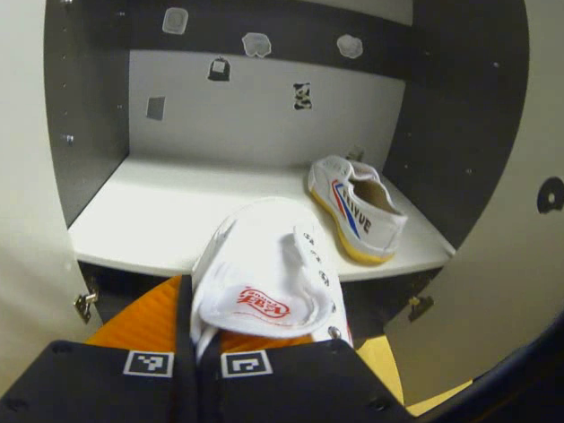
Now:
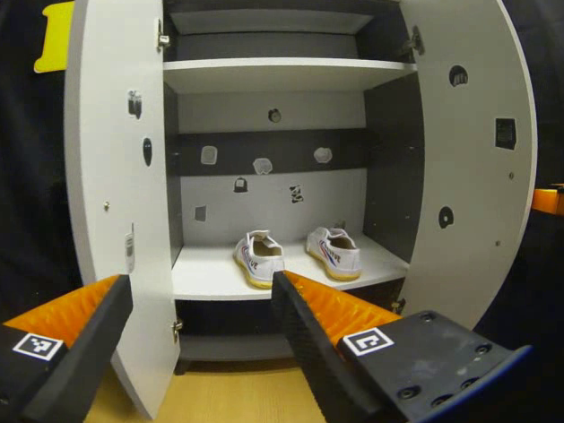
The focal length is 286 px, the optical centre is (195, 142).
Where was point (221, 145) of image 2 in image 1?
[196, 9]
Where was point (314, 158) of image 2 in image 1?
[336, 47]
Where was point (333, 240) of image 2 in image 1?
[357, 185]
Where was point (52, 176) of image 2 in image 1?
out of view
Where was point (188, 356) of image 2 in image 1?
hidden
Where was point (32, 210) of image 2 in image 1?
out of view
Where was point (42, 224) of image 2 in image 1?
out of view
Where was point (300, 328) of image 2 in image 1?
on the gripper
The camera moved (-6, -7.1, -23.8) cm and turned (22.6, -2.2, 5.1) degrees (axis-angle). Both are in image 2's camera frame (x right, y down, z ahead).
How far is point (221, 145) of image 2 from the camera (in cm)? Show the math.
Match in image 1: (196, 9)
Lens distortion: too large to triangulate
Estimated depth ≈ 70.2 cm
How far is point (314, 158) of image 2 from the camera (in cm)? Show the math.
Match in image 1: (336, 47)
Lens distortion: too large to triangulate
Estimated depth ≈ 67.1 cm
